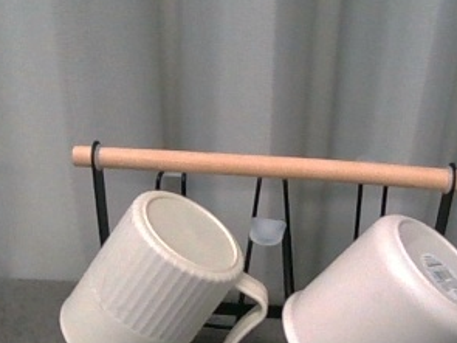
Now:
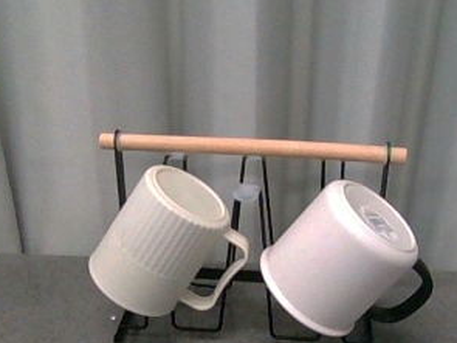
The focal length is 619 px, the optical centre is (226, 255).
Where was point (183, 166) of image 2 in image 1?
[182, 188]
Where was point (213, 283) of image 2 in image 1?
[219, 324]
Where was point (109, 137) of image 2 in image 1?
[85, 151]
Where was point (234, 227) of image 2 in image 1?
[248, 269]
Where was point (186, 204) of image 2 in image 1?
[187, 249]
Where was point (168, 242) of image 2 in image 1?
[163, 299]
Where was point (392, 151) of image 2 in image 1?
out of view
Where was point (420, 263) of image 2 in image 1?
out of view
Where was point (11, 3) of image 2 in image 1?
out of view
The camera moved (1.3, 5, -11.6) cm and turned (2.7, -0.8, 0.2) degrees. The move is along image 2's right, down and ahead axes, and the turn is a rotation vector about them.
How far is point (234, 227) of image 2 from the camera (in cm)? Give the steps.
In image 1: (248, 269)
Lens distortion: small
Corrected for the turn = (248, 269) rotated by (-2.7, 0.8, -0.2) degrees = (257, 298)
Parallax in y = 298 - 227 = 71 px
Pixels from centre = 298 - 255 = 43 px
Depth = (focal length · move down - pixels from centre · move ahead) / parallax = (619 · 5 - 43 · (-11.6)) / 71 = (3095 - (-498.8)) / 71 = 3593.8 / 71 = 50.6 cm
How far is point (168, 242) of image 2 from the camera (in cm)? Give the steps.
In image 1: (163, 299)
Lens distortion: small
Corrected for the turn = (163, 299) rotated by (-2.7, 0.8, -0.2) degrees = (172, 329)
Parallax in y = 329 - 242 = 87 px
Pixels from centre = 329 - 255 = 74 px
Depth = (focal length · move down - pixels from centre · move ahead) / parallax = (619 · 5 - 74 · (-11.6)) / 87 = (3095 - (-858.4)) / 87 = 3953.4 / 87 = 45.4 cm
